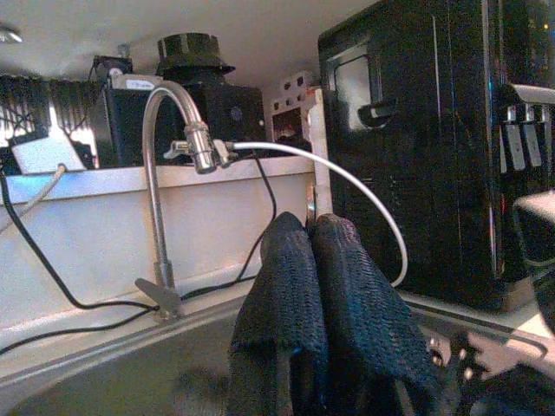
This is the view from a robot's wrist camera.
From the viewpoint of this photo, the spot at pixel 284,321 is 5.9 cm away.
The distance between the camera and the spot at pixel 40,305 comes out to 49.7 cm.
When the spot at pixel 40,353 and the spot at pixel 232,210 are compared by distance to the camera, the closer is the spot at pixel 40,353.
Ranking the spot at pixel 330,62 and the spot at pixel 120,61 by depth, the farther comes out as the spot at pixel 120,61.
